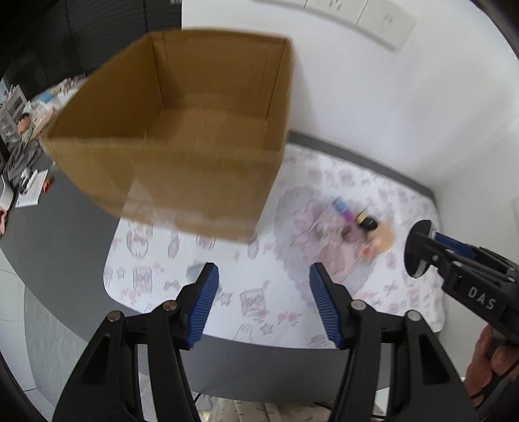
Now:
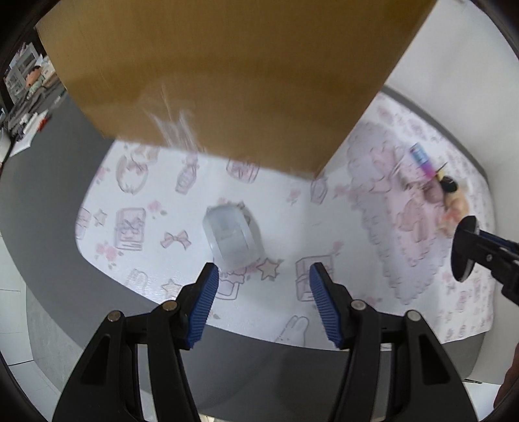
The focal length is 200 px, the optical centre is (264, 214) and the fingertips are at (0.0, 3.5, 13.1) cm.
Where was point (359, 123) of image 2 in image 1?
[287, 191]
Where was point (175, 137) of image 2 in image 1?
[161, 218]
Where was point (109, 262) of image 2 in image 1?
[131, 300]
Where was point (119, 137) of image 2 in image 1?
[123, 216]
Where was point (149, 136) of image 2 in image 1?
[144, 217]
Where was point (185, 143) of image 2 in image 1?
[168, 223]
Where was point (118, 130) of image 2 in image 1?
[121, 210]
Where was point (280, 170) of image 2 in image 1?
[228, 239]
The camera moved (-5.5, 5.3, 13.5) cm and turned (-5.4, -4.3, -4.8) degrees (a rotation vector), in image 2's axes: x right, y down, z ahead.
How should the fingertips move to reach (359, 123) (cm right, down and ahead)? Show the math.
In image 1: (287, 191)
Lens distortion: too large to triangulate
Depth ≈ 23.6 cm
Right of the camera ≈ 13.4 cm
Down from the camera ≈ -12.7 cm
From the fingertips = (right, down, depth) - fingertips = (13.4, -12.7, 23.6) - (0.0, 3.5, 13.1) = (13.4, -16.2, 10.5) cm
Between the fingers? no
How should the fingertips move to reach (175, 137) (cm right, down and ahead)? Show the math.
In image 1: (161, 218)
Lens distortion: too large to triangulate
Depth ≈ 17.0 cm
Right of the camera ≈ -8.6 cm
Down from the camera ≈ -7.5 cm
From the fingertips = (right, down, depth) - fingertips = (-8.6, -7.5, 17.0) - (0.0, 3.5, 13.1) = (-8.6, -11.0, 3.9) cm
Between the fingers? no
